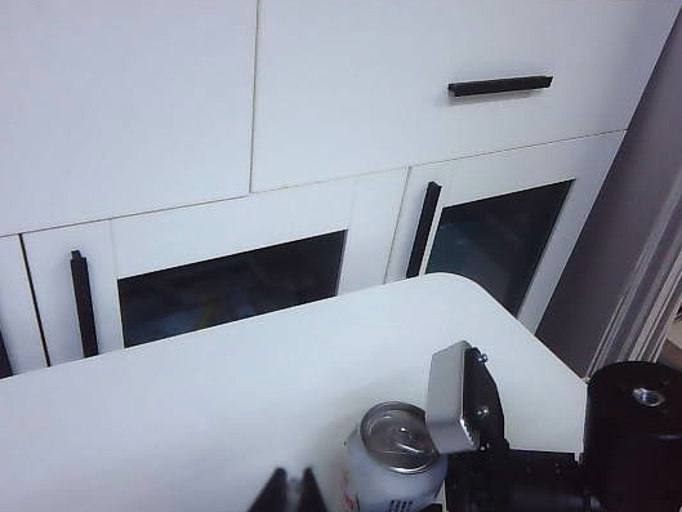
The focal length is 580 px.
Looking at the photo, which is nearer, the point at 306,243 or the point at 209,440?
the point at 209,440

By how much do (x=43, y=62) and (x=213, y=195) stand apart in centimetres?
18.5

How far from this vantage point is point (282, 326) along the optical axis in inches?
23.95

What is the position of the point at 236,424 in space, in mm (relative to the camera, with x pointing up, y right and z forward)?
(-144, -89, 501)

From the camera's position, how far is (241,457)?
1.565ft

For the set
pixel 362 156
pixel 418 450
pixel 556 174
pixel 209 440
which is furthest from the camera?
pixel 556 174

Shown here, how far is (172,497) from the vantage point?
0.442 m

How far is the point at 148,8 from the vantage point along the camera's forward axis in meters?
0.438

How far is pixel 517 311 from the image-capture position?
41.19 inches

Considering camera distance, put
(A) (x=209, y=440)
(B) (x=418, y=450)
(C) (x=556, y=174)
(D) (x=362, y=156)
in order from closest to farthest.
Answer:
(B) (x=418, y=450)
(A) (x=209, y=440)
(D) (x=362, y=156)
(C) (x=556, y=174)

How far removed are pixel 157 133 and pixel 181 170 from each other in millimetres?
43

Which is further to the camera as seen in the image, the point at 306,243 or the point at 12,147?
the point at 306,243

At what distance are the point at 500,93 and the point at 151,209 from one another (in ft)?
1.375

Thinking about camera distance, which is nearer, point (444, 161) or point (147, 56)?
point (147, 56)

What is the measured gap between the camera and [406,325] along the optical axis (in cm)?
63.5

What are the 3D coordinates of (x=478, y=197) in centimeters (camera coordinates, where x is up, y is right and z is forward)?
(7.8, 18.6, 78.6)

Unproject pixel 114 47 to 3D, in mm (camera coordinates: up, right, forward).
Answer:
(156, -169, 442)

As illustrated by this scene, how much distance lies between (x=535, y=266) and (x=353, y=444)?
70.1cm

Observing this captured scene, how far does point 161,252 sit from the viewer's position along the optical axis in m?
0.572

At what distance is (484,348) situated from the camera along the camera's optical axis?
0.620 m

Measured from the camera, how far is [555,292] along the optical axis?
1.114 m

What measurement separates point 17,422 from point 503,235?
0.678 metres

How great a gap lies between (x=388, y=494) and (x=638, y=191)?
74.9 cm
